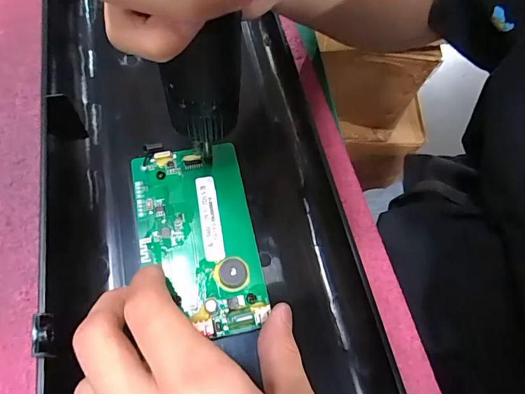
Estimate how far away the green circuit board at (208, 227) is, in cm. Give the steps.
Edge pixels: (175, 150), (216, 338)
True span ≈ 10.2 cm
Span in pixels = √((216 - 175)² + (338 - 150)²) = 192 px
Focal length ≈ 400 px
Depth = focal length × true span / span in pixels = 400 × 10.2 / 192 = 21.2 cm
